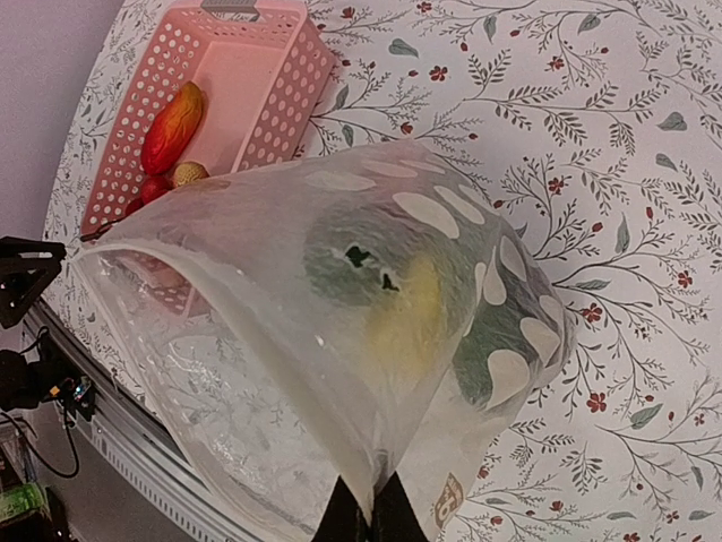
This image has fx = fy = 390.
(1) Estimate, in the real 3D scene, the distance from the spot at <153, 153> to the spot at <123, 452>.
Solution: approx. 42.8 cm
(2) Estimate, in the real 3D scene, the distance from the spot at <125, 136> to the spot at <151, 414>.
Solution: approx. 34.8 cm
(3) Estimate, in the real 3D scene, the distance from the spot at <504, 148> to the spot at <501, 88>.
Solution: approx. 5.6 cm
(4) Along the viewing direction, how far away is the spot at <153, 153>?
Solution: approx. 37.3 cm
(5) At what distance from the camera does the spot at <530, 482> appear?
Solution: approx. 28.1 cm
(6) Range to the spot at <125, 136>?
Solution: approx. 36.3 cm
